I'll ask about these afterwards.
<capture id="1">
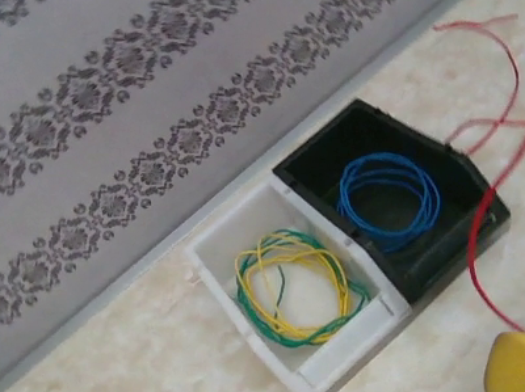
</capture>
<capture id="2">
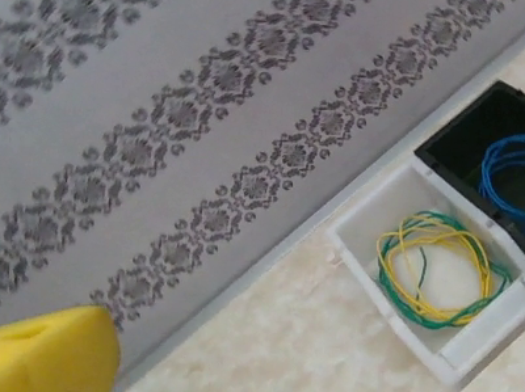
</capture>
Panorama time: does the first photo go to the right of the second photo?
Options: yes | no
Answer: yes
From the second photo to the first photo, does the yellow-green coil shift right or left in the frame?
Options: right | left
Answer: left
